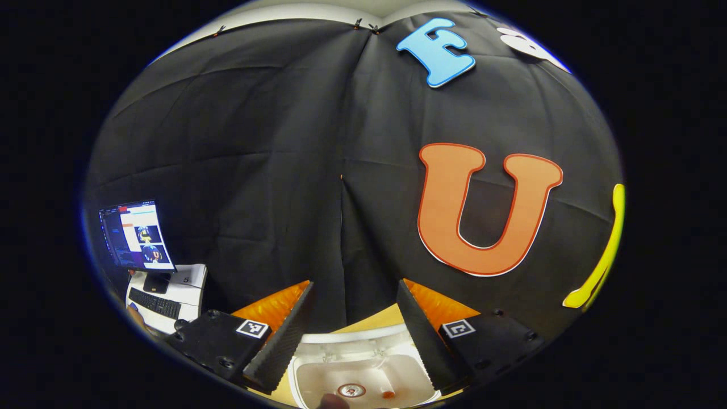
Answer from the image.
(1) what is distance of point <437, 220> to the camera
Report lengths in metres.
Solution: 0.378
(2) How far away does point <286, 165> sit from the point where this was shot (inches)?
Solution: 20.9
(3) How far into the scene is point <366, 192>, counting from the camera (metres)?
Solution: 0.545
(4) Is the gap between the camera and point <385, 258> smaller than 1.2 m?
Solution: Yes
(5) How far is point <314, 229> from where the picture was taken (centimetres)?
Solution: 61.2
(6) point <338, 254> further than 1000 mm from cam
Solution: No
